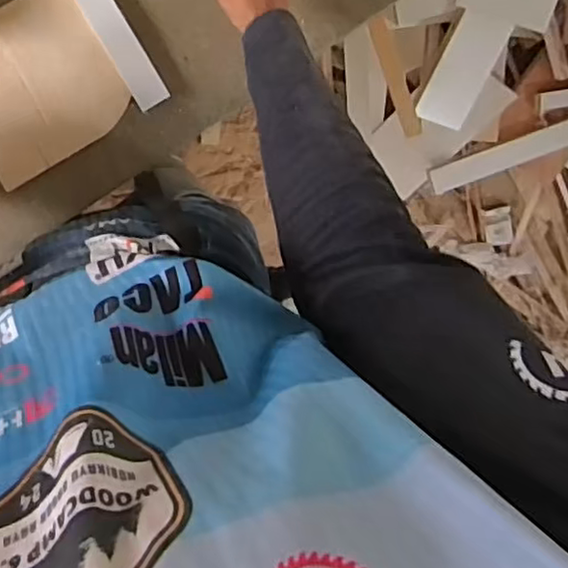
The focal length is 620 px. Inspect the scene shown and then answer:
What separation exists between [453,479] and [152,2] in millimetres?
460

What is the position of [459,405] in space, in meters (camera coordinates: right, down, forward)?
(0.080, 0.053, 0.344)

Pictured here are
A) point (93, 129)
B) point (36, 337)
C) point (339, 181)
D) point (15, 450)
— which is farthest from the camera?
point (93, 129)

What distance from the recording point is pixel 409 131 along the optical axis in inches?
44.80

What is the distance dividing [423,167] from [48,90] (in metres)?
0.987

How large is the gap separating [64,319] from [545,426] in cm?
27.9

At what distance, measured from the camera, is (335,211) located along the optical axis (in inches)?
17.83

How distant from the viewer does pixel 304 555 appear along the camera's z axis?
0.256 meters

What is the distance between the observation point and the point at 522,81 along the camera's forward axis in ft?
4.404

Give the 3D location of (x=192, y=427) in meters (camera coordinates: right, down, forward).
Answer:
(-0.051, 0.072, 0.344)

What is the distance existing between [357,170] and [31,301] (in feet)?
0.821

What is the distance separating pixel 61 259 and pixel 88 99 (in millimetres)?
159

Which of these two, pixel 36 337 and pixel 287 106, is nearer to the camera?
pixel 36 337

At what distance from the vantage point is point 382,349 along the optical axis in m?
0.387

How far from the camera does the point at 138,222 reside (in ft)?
1.668

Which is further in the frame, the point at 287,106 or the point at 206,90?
the point at 206,90

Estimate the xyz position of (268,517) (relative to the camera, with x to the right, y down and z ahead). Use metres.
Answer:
(-0.010, 0.087, 0.270)

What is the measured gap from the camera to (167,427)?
1.110ft

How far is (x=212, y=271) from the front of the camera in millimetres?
421

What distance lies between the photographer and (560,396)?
1.134 feet

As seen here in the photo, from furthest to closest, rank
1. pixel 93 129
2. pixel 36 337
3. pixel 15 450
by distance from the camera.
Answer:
pixel 93 129, pixel 36 337, pixel 15 450

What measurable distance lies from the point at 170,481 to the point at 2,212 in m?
0.359
